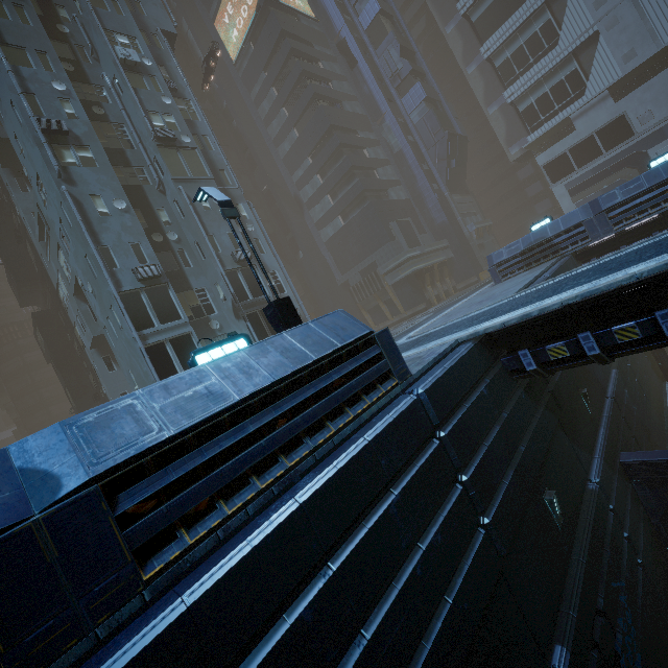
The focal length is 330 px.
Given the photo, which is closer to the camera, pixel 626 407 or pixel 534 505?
pixel 534 505

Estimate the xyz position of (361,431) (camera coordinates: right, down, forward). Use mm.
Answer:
(468, 1650, 5648)

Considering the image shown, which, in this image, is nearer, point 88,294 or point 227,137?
point 88,294

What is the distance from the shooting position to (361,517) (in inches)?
195

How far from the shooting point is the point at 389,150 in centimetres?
4256

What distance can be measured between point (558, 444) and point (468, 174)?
5899 cm

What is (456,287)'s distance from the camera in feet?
138

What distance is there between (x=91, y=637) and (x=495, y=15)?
56.6 metres

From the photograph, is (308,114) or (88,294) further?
(308,114)

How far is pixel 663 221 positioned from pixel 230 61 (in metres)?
49.4

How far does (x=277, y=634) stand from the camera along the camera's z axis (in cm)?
363

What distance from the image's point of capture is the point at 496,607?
611cm

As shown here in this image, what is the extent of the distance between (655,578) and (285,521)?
48.5ft

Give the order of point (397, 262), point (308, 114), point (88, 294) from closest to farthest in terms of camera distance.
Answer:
point (88, 294) < point (397, 262) < point (308, 114)

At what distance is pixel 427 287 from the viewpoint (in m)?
36.9

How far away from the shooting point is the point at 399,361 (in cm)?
708

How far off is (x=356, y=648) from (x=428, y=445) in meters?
3.16

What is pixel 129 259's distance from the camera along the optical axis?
1778cm

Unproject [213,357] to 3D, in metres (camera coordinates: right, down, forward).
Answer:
(-2.27, 0.44, 6.29)

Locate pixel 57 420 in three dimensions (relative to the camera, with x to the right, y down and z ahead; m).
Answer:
(-42.08, 13.12, 50.91)

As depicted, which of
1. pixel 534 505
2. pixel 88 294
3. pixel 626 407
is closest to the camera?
pixel 534 505

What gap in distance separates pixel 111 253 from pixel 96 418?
16.8 metres

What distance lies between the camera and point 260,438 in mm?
4910
